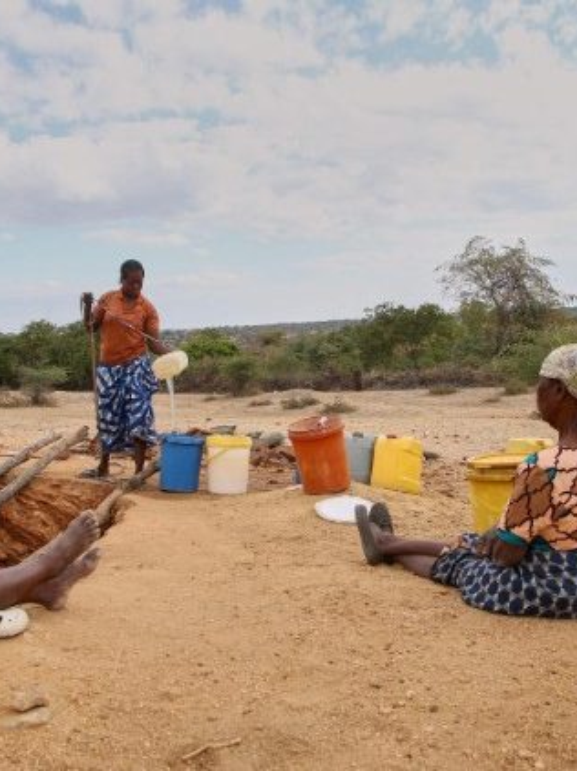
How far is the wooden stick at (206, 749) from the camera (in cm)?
246.2
